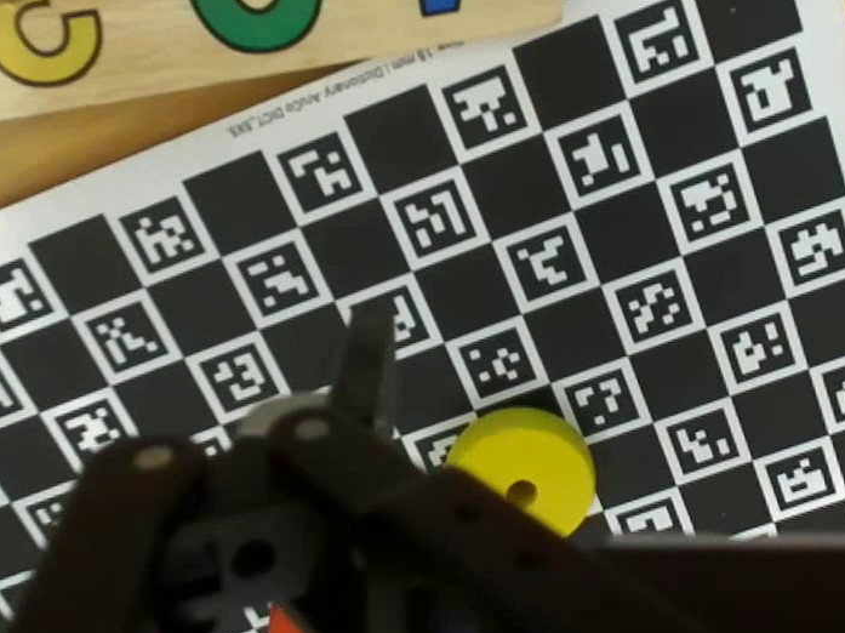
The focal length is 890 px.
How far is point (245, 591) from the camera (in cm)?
11.4
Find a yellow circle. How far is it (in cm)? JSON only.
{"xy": [520, 450], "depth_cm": 21.2}
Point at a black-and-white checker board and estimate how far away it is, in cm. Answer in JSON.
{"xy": [595, 189], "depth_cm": 20.2}
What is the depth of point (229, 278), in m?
0.208
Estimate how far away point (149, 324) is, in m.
0.212
